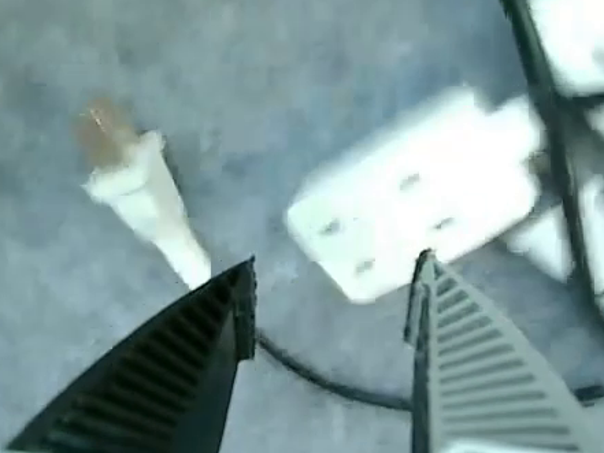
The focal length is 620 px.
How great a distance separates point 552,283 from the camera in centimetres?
16.6

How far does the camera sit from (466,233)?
0.147m

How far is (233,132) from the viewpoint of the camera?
0.158 metres

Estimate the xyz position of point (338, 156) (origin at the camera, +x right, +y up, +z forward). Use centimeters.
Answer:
(1.0, 1.8, 15.9)

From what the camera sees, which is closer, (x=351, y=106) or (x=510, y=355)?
(x=510, y=355)

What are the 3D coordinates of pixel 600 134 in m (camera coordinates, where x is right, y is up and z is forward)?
(0.073, 0.022, 0.152)

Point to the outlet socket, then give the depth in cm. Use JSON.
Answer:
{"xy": [417, 204], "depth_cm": 14.6}

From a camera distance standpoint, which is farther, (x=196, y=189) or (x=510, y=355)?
(x=196, y=189)

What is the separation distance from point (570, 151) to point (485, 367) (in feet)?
0.250

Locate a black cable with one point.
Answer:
(534,58)

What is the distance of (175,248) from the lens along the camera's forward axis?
16.5 centimetres

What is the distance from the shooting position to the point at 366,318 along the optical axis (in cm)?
17.3

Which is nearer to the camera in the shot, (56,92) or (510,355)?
(510,355)

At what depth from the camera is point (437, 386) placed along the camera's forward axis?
94 millimetres

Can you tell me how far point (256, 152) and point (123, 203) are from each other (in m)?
0.037

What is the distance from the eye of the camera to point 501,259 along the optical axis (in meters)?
0.165

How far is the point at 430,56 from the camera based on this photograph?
15.0 centimetres

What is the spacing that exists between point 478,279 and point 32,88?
0.128 meters
